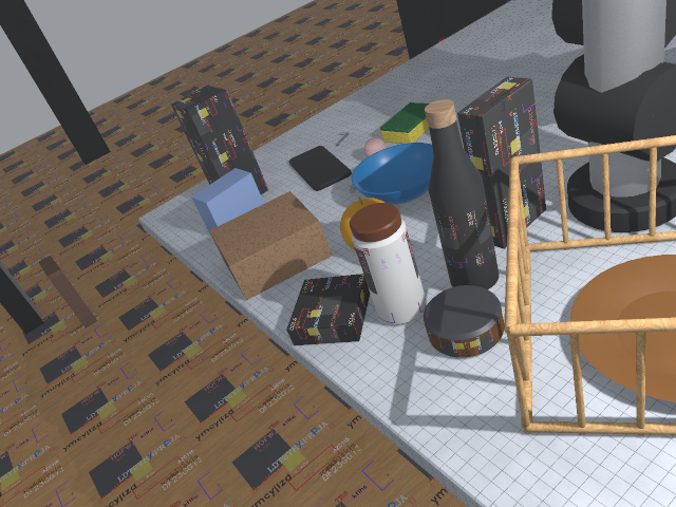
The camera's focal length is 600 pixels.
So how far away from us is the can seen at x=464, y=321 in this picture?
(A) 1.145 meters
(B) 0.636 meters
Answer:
B
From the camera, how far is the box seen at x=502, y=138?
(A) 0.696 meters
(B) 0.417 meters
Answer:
A
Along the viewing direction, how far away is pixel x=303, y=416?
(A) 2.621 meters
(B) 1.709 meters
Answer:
B
